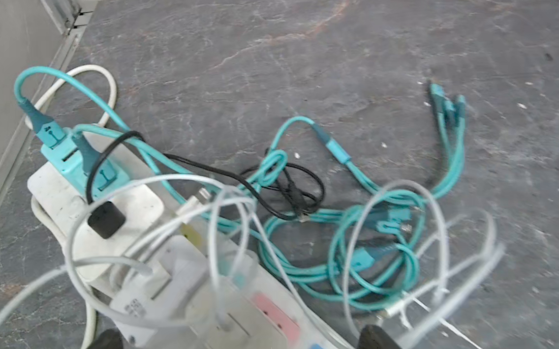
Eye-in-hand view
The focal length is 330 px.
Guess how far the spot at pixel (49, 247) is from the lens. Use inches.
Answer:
The camera is separated from the spot at pixel (49, 247) by 10.3 in.
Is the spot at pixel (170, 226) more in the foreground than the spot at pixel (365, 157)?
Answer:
yes
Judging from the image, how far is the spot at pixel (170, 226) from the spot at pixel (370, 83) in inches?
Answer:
Measured point to point, the spot at pixel (170, 226) and the spot at pixel (370, 83) are 9.5 in apart.
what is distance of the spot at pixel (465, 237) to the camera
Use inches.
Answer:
Judging by eye, the spot at pixel (465, 237) is 9.8 in from the camera.
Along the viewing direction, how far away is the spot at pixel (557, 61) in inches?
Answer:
The picture puts the spot at pixel (557, 61) at a depth of 12.7 in.
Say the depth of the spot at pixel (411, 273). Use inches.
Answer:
The camera is separated from the spot at pixel (411, 273) by 9.1 in.
